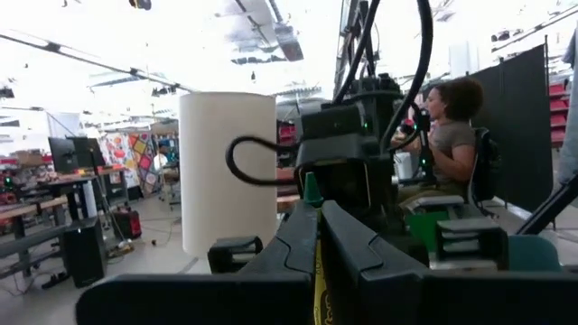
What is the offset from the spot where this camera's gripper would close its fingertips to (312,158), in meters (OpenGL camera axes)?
(0.004, 0.023, -0.087)

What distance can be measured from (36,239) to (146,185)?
2682mm

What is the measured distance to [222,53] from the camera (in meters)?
5.018

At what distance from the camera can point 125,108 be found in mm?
5135

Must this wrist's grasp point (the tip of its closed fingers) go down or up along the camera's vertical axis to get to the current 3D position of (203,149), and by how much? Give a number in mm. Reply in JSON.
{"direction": "up", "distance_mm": 41}

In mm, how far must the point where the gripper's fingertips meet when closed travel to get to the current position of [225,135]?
328

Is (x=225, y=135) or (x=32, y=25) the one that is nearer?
(x=225, y=135)

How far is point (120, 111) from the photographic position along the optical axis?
510.5 centimetres

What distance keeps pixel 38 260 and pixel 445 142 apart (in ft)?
12.874

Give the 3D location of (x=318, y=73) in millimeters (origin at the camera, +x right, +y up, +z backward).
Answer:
(480, 1593, -5101)

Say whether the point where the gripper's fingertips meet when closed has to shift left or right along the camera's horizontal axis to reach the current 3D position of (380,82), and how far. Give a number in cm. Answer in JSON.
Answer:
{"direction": "right", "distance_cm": 13.3}

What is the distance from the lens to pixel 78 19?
347.3cm

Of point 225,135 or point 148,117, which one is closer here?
point 225,135

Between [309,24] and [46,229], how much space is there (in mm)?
4116

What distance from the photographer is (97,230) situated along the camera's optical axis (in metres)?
2.923

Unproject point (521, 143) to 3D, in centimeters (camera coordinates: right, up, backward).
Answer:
(227.5, 21.4, -285.1)

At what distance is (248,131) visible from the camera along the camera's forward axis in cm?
42.6

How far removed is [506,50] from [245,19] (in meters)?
3.785

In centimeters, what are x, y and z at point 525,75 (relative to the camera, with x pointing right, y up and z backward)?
(226.1, 86.3, -278.9)

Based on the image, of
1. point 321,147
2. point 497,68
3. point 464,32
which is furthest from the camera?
point 464,32

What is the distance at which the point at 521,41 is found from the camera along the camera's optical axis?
13.220ft

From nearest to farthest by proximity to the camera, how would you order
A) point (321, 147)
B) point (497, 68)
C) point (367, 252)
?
point (367, 252)
point (321, 147)
point (497, 68)

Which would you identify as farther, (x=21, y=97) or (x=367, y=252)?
(x=21, y=97)

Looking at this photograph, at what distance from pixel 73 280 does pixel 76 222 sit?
1.929ft

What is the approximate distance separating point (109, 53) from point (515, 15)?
5669mm

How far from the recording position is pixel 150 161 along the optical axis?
17.975 feet

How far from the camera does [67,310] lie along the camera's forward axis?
2.406 m
